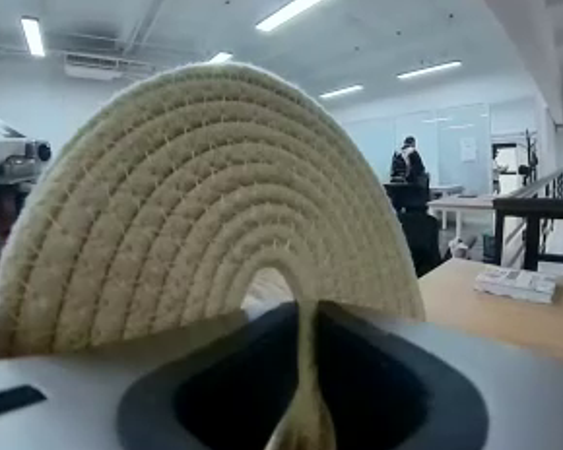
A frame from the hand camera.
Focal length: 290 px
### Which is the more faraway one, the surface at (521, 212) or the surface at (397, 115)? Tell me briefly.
The surface at (397, 115), I'd say.

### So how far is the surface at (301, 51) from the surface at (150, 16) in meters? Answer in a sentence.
I'd say 2.88 metres.

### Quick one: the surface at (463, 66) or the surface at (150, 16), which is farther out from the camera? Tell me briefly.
Looks like the surface at (463, 66).

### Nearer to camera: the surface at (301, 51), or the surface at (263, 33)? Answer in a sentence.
The surface at (263, 33) is closer to the camera.

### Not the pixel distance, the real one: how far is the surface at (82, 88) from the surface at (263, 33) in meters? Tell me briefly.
Just about 3.34 metres.

